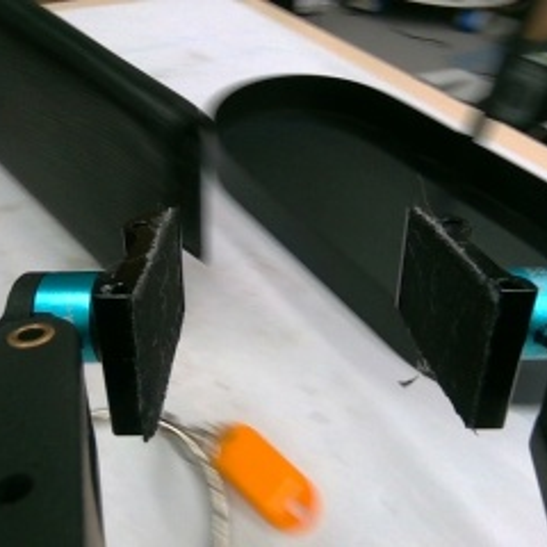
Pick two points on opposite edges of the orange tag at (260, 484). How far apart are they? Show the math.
True size ≈ 2.1 cm
Opposite edges: (246, 499), (286, 458)
Size in the image = √((286 - 246)² + (499 - 458)²) = 57 px
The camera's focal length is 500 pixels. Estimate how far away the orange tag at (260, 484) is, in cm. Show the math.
Depth = focal length × true size / size in the image = 500 × 2.1 / 57 = 18.4 cm
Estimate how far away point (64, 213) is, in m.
0.25
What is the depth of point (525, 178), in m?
0.31
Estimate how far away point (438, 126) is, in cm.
34.6
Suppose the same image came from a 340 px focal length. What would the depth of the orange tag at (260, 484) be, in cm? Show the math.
Depth = focal length × true size / size in the image = 340 × 2.1 / 57 = 12.5 cm
